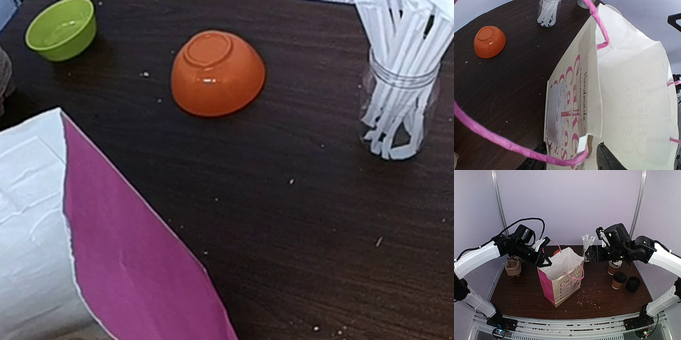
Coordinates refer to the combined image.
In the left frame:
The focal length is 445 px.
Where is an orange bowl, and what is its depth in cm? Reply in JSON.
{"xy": [216, 73], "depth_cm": 48.5}
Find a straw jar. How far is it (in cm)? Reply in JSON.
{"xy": [396, 80], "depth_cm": 33.5}
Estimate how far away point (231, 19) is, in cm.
59.4
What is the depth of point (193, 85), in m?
0.499
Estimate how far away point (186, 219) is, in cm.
45.6
